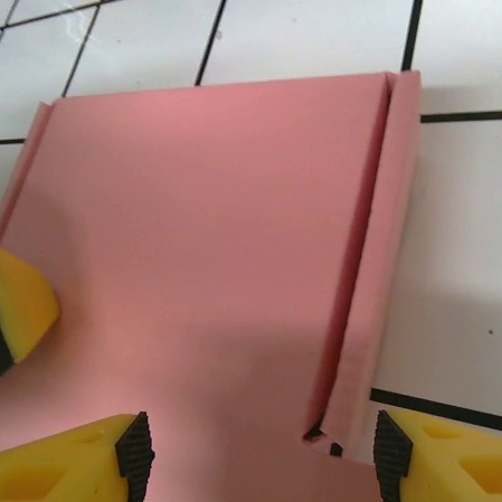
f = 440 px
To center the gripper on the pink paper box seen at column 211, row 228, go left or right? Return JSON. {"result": "left"}
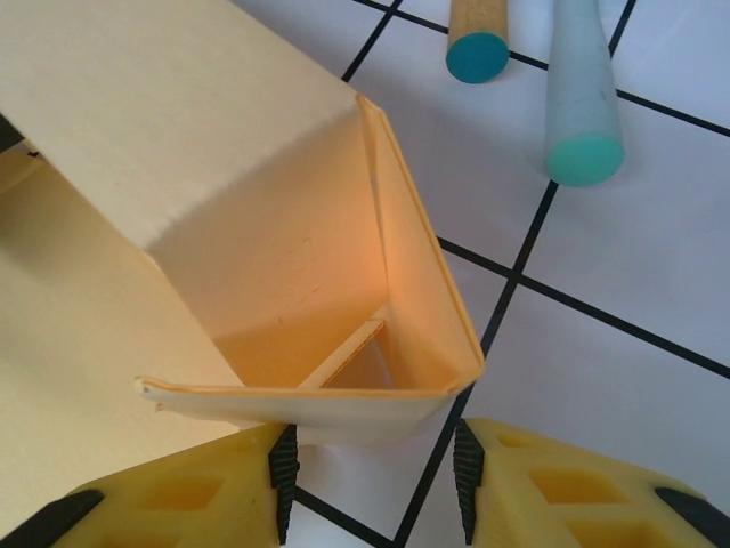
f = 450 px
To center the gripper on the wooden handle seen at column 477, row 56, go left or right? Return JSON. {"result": "right"}
